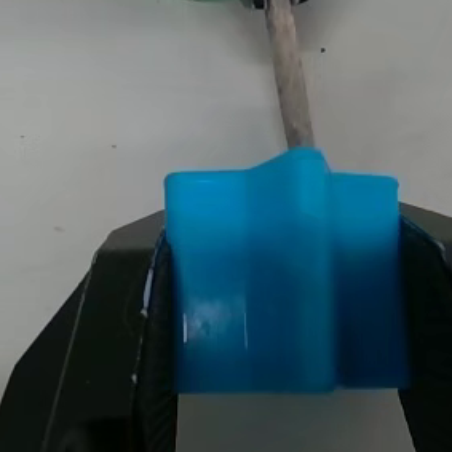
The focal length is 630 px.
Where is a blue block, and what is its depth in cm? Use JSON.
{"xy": [285, 245], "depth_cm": 7.6}
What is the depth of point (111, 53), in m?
0.113
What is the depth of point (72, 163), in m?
0.106
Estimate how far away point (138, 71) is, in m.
0.112
